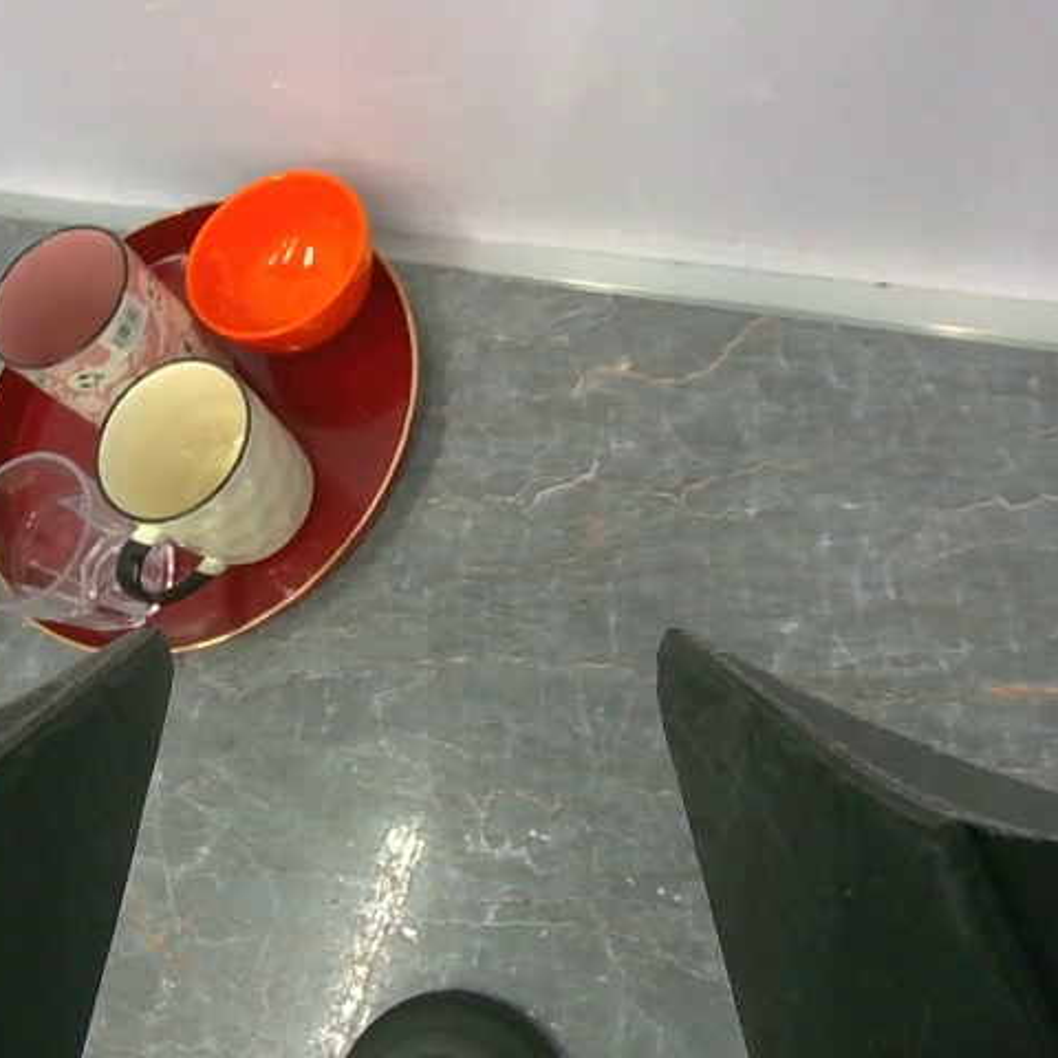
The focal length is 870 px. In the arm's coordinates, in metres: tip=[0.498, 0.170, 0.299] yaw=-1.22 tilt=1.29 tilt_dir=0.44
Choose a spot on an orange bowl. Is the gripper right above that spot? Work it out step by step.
Orange bowl: pixel (283, 254)
Spot straight below the gripper: (592, 806)
Offset right in the image ≈ -0.150 m
Offset up in the image ≈ 0.315 m
Image right, in the arm's axes = (cos(yaw), sin(yaw)) = (cos(-1.22), sin(-1.22)) = (0.344, -0.939)
Image up, in the arm's axes = (-sin(yaw), cos(yaw)) = (0.939, 0.344)
Move = offset right · image right + offset up · image up = -0.150 · (0.344, -0.939) + 0.315 · (0.939, 0.344) = (0.244, 0.249) m
New position = tip + move = (0.498, 0.170) + (0.244, 0.249) = (0.742, 0.419) m
Distance to move = √(0.244² + 0.249²) = 0.349 m
Lined up (within 0.02 m)? 0.349 ≥ 0.02, so no
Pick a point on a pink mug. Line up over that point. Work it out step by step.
Pink mug: pixel (78, 318)
Spot straight below the gripper: (592, 806)
Offset right in the image ≈ -0.221 m
Offset up in the image ≈ 0.229 m
Image right, in the arm's axes = (cos(yaw), sin(yaw)) = (cos(-1.22), sin(-1.22)) = (0.344, -0.939)
Image up, in the arm's axes = (-sin(yaw), cos(yaw)) = (0.939, 0.344)
Move = offset right · image right + offset up · image up = -0.221 · (0.344, -0.939) + 0.229 · (0.939, 0.344) = (0.139, 0.286) m
New position = tip + move = (0.498, 0.170) + (0.139, 0.286) = (0.637, 0.456) m
Distance to move = √(0.139² + 0.286²) = 0.318 m
Lined up before moving (within 0.02 m)? 0.318 ≥ 0.02, so no
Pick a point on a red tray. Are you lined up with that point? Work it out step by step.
Red tray: pixel (342, 395)
Spot straight below the gripper: (592, 806)
Offset right in the image ≈ -0.124 m
Offset up in the image ≈ 0.234 m
Image right, in the arm's axes = (cos(yaw), sin(yaw)) = (cos(-1.22), sin(-1.22)) = (0.344, -0.939)
Image up, in the arm's axes = (-sin(yaw), cos(yaw)) = (0.939, 0.344)
Move = offset right · image right + offset up · image up = -0.124 · (0.344, -0.939) + 0.234 · (0.939, 0.344) = (0.177, 0.197) m
New position = tip + move = (0.498, 0.170) + (0.177, 0.197) = (0.675, 0.367) m
Distance to move = √(0.177² + 0.197²) = 0.265 m
Lined up (within 0.02 m)? 0.265 ≥ 0.02, so no
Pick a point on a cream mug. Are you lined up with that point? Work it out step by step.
Cream mug: pixel (199, 463)
Spot straight below the gripper: (592, 806)
Offset right in the image ≈ -0.172 m
Offset up in the image ≈ 0.162 m
Image right, in the arm's axes = (cos(yaw), sin(yaw)) = (cos(-1.22), sin(-1.22)) = (0.344, -0.939)
Image up, in the arm's axes = (-sin(yaw), cos(yaw)) = (0.939, 0.344)
Move = offset right · image right + offset up · image up = -0.172 · (0.344, -0.939) + 0.162 · (0.939, 0.344) = (0.093, 0.217) m
New position = tip + move = (0.498, 0.170) + (0.093, 0.217) = (0.591, 0.387) m
Distance to move = √(0.093² + 0.217²) = 0.236 m
Lined up (within 0.02 m)? 0.236 ≥ 0.02, so no
